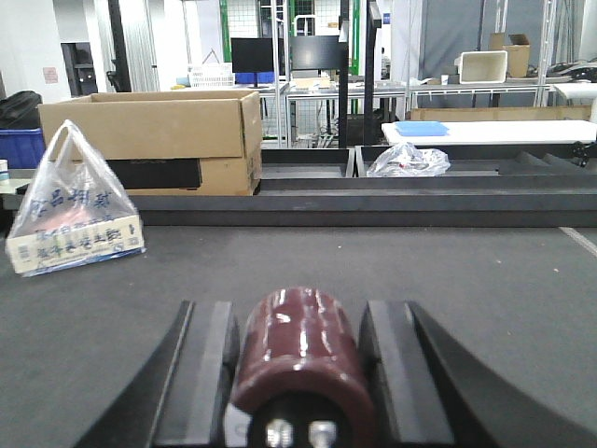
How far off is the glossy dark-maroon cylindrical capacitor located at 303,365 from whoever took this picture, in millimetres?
Its depth is about 88 mm.
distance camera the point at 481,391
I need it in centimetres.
Looks like 7.7 cm.
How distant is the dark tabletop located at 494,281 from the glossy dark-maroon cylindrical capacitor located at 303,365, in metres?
It's about 0.775 m.
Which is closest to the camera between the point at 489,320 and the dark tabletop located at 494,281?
The point at 489,320 is the nearer one.
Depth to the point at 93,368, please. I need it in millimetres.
Around 612 mm.
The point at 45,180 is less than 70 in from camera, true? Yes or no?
Yes.
